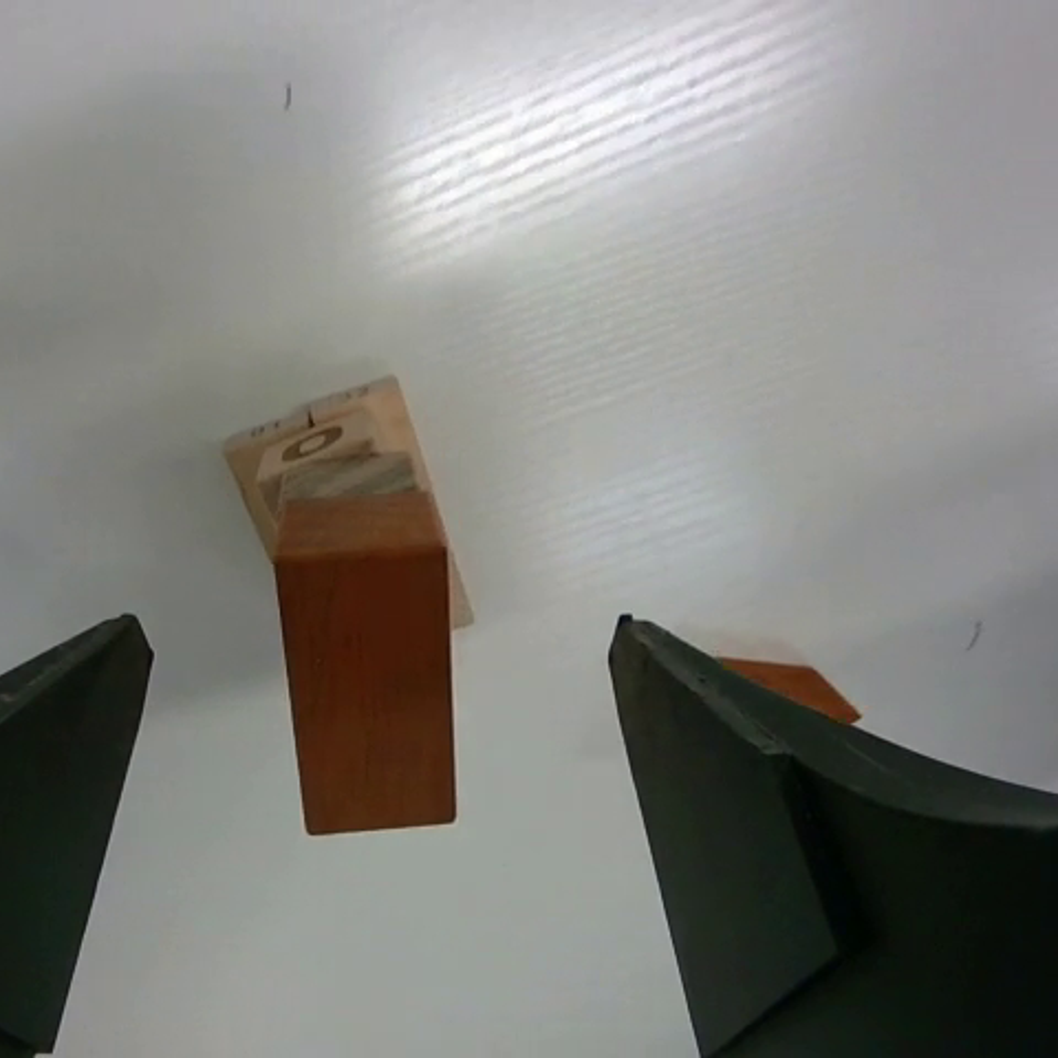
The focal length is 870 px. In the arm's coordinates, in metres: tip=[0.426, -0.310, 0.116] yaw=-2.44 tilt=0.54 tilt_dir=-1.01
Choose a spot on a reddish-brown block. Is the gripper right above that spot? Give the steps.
Reddish-brown block: at (358, 560)
Where the gripper would land: (374, 634)
Gap right in the image: about -0.002 m
Gap up in the image: about 0.013 m
Image right, in the arm's axes = (cos(yaw), sin(yaw)) = (cos(-2.44), sin(-2.44)) = (-0.764, -0.645)
Image up, in the arm's axes = (-sin(yaw), cos(yaw)) = (0.645, -0.764)
Move = gap right * image right + gap up * image up = -0.002 * (-0.764, -0.645) + 0.013 * (0.645, -0.764) = (0.010, -0.009) m
New position = tip + move = (0.426, -0.310) + (0.010, -0.009) = (0.436, -0.319) m
Distance to move = sqrt(0.010^2 + (-0.009)^2) = 0.013 m
Lined up (within 0.02 m)? 0.013 < 0.02, so yes
